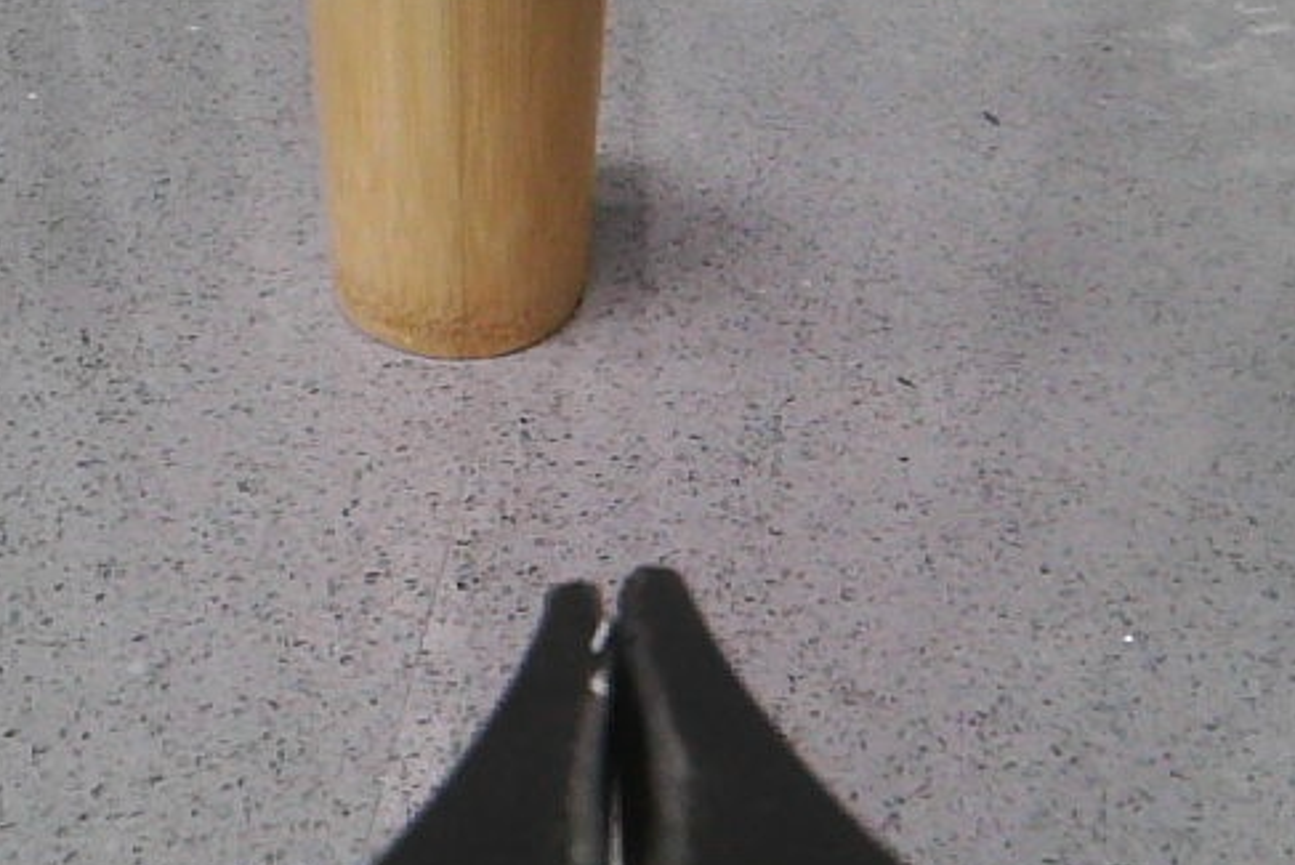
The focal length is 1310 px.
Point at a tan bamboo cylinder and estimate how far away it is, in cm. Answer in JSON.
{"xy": [437, 67], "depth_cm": 32.6}
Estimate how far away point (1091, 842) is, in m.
0.28
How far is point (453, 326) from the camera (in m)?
0.38
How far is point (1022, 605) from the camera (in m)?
0.33
